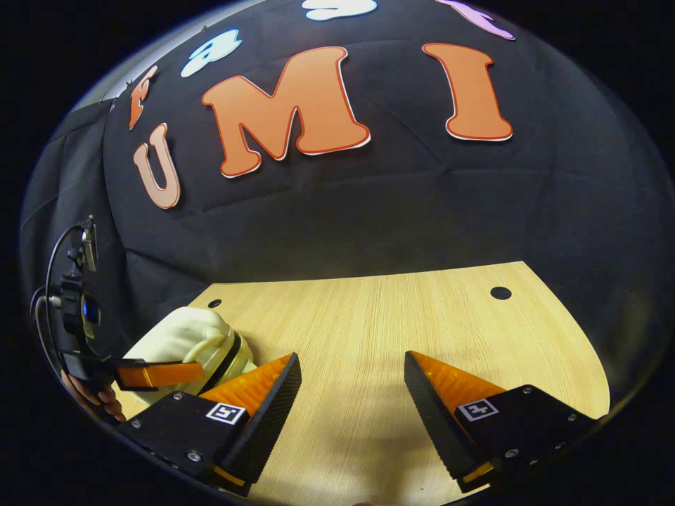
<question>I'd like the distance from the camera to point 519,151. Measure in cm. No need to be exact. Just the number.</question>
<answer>32</answer>
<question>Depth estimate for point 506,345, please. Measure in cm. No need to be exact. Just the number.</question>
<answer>28</answer>
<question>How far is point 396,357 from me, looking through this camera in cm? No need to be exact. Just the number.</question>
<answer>35</answer>
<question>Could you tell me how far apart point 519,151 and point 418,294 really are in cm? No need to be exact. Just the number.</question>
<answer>45</answer>
